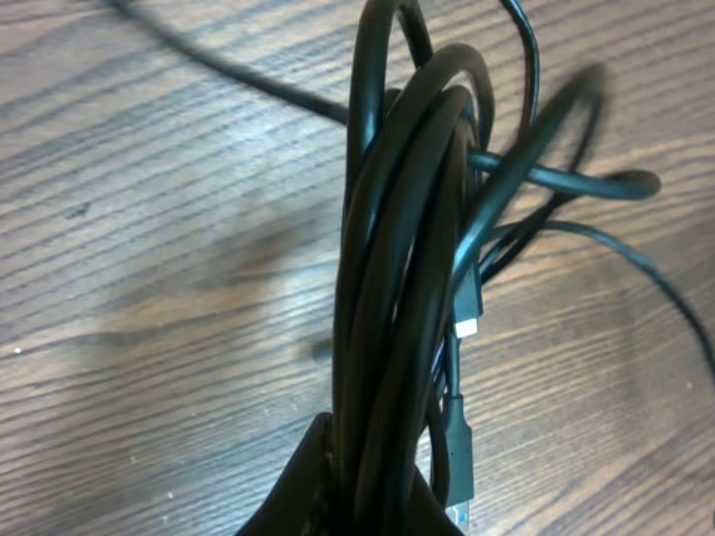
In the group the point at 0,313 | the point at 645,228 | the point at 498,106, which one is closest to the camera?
the point at 0,313

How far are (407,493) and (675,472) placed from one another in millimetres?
293

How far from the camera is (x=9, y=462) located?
19.5 cm

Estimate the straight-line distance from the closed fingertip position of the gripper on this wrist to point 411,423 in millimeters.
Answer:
37

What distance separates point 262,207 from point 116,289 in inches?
2.77

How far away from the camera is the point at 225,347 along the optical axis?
0.215 metres

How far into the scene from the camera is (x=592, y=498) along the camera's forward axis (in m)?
0.264

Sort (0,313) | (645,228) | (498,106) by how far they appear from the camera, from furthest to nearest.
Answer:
(645,228) → (498,106) → (0,313)

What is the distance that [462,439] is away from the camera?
6.09 inches

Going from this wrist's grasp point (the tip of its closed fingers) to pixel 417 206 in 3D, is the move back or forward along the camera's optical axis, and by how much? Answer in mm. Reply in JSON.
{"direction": "back", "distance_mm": 29}

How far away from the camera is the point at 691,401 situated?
279 millimetres

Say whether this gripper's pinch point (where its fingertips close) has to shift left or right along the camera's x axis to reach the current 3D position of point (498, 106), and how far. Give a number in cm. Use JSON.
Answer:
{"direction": "right", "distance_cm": 7.2}

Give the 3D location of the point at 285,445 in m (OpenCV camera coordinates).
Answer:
(-0.033, 0.082, 0.222)

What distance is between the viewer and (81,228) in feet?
0.654

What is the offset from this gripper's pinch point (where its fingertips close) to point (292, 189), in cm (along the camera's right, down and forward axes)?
(-2.9, -6.9, 12.5)

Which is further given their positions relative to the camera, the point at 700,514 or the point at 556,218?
the point at 700,514

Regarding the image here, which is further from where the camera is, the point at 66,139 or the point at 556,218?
the point at 556,218

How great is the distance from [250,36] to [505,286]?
17.0 centimetres

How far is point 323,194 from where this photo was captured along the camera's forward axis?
8.81 inches

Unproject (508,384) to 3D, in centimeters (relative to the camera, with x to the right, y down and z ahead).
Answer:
(7.8, 6.0, 24.9)

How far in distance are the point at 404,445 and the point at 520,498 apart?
23.0 cm

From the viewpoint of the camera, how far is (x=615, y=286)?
26.4 cm

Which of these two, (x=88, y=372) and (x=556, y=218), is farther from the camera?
(x=556, y=218)

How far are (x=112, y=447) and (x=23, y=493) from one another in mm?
37

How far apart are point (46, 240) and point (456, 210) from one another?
0.190 m

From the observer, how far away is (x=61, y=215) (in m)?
0.198

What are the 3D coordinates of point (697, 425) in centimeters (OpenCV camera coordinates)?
(20.0, 9.3, 28.1)
